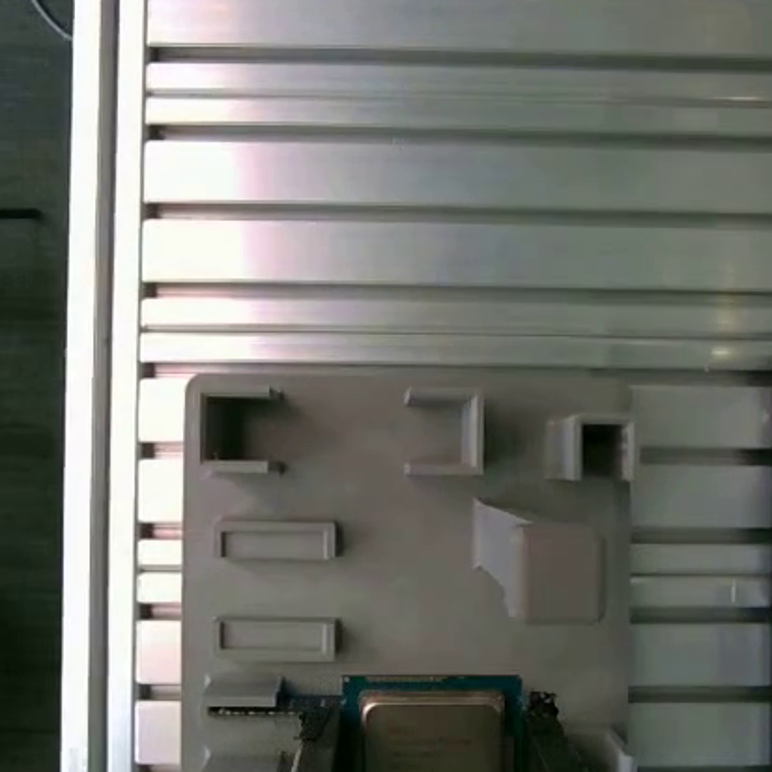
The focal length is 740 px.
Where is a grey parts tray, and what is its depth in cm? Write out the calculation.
Position in the image: (415, 520)
Edge pixels: (184, 584), (627, 584)
Span in the image = 627 - 184 = 443 px
Actual span ≈ 21.6 cm
Distance = focal length × actual span / span in the image = 740 × 21.6 / 443 = 36.1 cm
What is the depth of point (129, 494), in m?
0.365
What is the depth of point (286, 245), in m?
0.368
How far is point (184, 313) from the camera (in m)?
0.368
